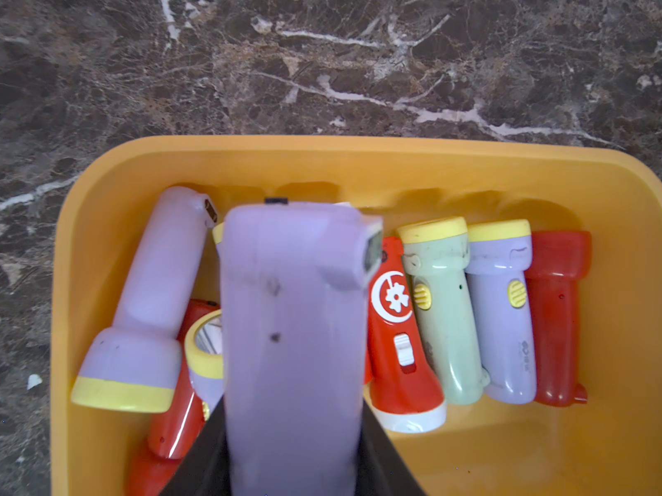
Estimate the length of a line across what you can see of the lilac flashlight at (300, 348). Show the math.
Real size: about 3.4 cm
Edges: (223, 348), (365, 348)
Apparent size = 365 - 223 = 142 px
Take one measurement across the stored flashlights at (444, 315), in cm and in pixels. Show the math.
Real size: about 11.7 cm
Edges: (431, 221), (457, 404)
Apparent size = sqrt((457 - 431)^2 + (404 - 221)^2) = 185 px
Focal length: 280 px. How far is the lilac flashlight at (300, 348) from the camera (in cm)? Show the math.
Distance from the camera = focal length * real size / apparent size = 280 * 3.4 / 142 = 6.7 cm
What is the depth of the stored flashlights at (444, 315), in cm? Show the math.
Distance from the camera = focal length * real size / apparent size = 280 * 11.7 / 185 = 17.7 cm
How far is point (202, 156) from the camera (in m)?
0.15
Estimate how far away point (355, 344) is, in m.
0.07
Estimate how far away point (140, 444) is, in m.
0.18
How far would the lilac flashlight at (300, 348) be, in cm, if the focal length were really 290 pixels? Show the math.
Distance from the camera = focal length * real size / apparent size = 290 * 3.4 / 142 = 6.9 cm
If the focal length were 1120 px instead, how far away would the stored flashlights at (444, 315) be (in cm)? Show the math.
Distance from the camera = focal length * real size / apparent size = 1120 * 11.7 / 185 = 70.8 cm
